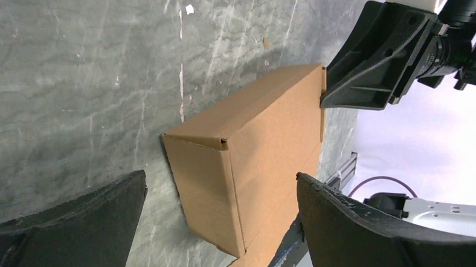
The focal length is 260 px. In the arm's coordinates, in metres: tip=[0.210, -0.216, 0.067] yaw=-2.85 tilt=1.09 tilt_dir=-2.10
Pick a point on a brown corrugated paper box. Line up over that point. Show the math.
Brown corrugated paper box: pixel (241, 147)
Spot straight below the gripper: (156, 159)
Error right in the picture ≈ 0.018 m
Error up in the picture ≈ 0.014 m
Picture right, in the arm's axes = (cos(yaw), sin(yaw)) = (cos(-2.85), sin(-2.85)) = (-0.958, -0.287)
Picture up, in the arm's axes = (-sin(yaw), cos(yaw)) = (0.287, -0.958)
Move = error right * picture right + error up * picture up = 0.018 * (-0.958, -0.287) + 0.014 * (0.287, -0.958) = (-0.013, -0.019) m
Target = tip + move = (0.210, -0.216) + (-0.013, -0.019) = (0.197, -0.235) m
Length of the move = sqrt((-0.013)^2 + (-0.019)^2) = 0.023 m
Lined up before the move (within 0.02 m)? 0.023 >= 0.02, so no
